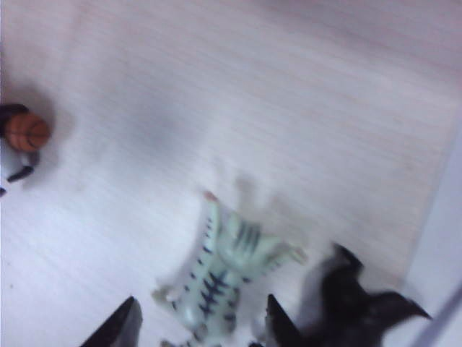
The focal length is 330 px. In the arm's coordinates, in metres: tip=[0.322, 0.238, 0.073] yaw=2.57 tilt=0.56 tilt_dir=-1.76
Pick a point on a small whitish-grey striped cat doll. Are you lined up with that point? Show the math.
Small whitish-grey striped cat doll: at (236, 253)
Where the gripper would land: (232, 264)
Error right in the image ≈ 0.002 m
Error up in the image ≈ 0.005 m
Image right, in the arm's axes = (cos(yaw), sin(yaw)) = (cos(2.57), sin(2.57)) = (-0.841, 0.541)
Image up, in the arm's axes = (-sin(yaw), cos(yaw)) = (-0.541, -0.841)
Move = error right × image right + error up × image up = 0.002 × (-0.841, 0.541) + 0.005 × (-0.541, -0.841) = (-0.004, -0.003) m
Goal = tip + move = (0.322, 0.238) + (-0.004, -0.003) = (0.318, 0.235) m
Length of the move = √((-0.004)² + (-0.003)²) = 0.005 m
Lined up (within 0.02 m)? 0.005 < 0.02, so yes
